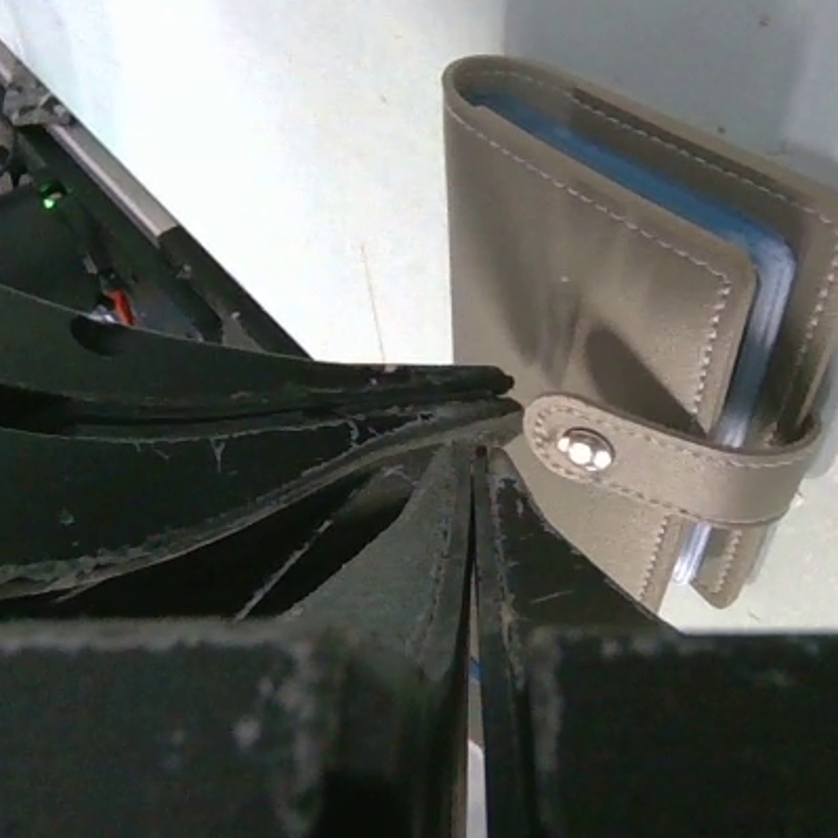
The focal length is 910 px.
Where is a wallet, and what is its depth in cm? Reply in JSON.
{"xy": [658, 261], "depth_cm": 13.9}
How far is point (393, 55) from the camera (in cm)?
19.6
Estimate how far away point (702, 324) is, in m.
0.138
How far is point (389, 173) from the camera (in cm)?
22.0
